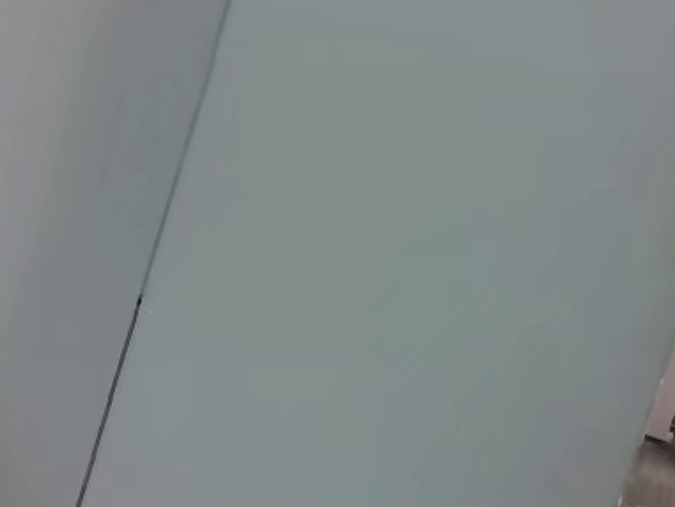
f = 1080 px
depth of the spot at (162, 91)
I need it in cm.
83.2 centimeters
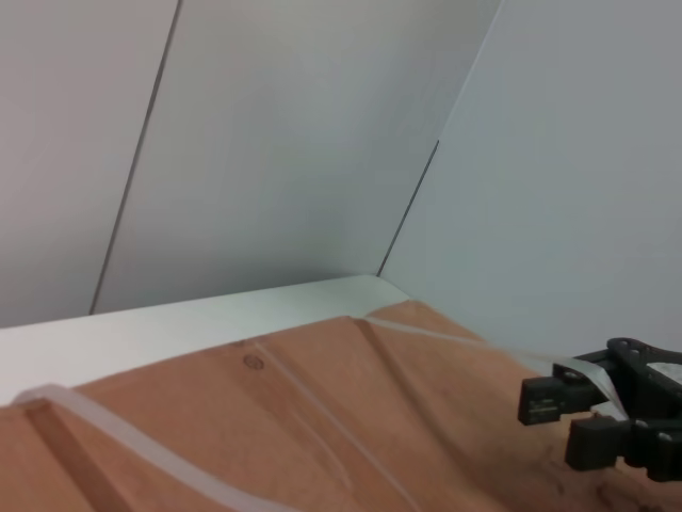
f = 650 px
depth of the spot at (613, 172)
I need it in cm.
72.3 centimeters
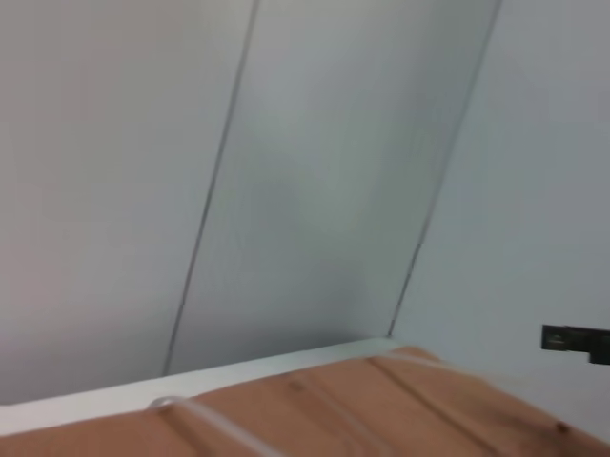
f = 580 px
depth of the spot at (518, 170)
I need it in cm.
84.5 centimeters
